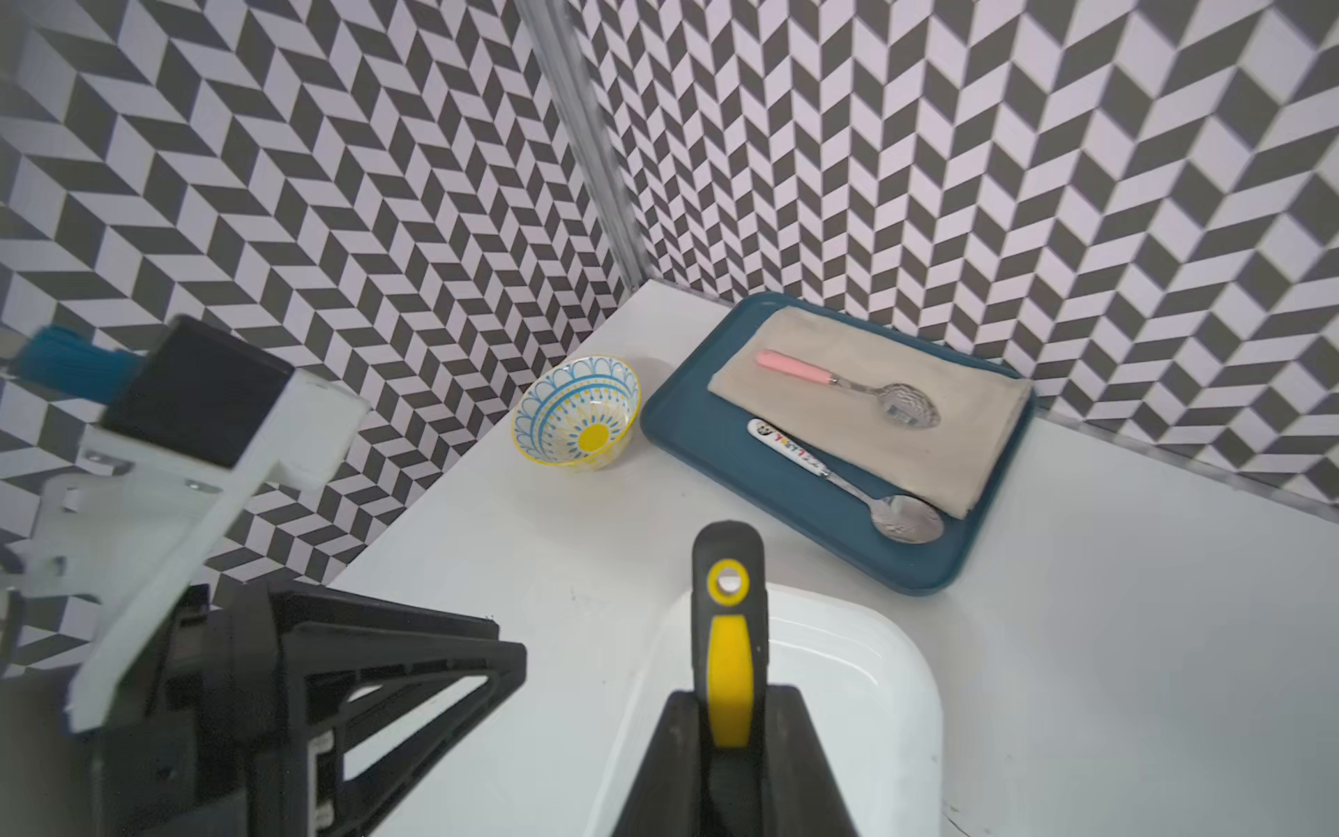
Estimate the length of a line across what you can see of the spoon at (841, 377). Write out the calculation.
True span: about 15.7 cm
Edges: (773, 350), (939, 418)
Apparent span = sqrt((939 - 773)^2 + (418 - 350)^2) = 179 px
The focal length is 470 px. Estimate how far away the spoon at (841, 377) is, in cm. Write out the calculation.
Distance from the camera = focal length * true span / apparent span = 470 * 15.7 / 179 = 41.2 cm
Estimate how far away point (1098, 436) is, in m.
0.388
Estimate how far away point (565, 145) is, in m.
0.519
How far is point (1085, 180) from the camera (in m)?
0.291
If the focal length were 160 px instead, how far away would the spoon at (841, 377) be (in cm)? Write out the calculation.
Distance from the camera = focal length * true span / apparent span = 160 * 15.7 / 179 = 14.0 cm
